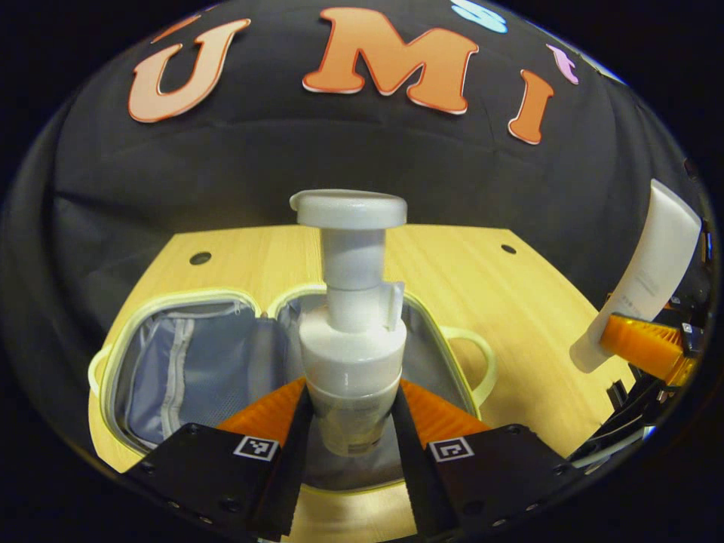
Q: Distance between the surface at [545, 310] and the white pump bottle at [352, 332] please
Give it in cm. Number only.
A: 53.2
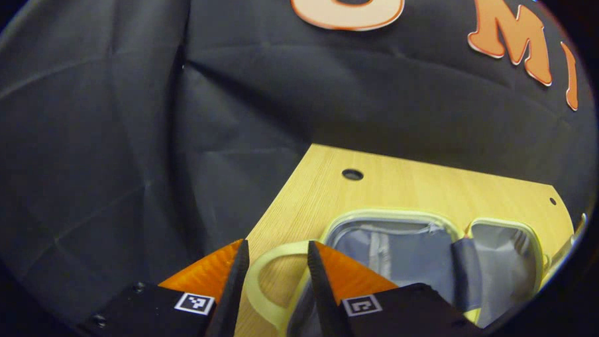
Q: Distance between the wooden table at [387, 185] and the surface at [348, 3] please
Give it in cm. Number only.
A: 50.2
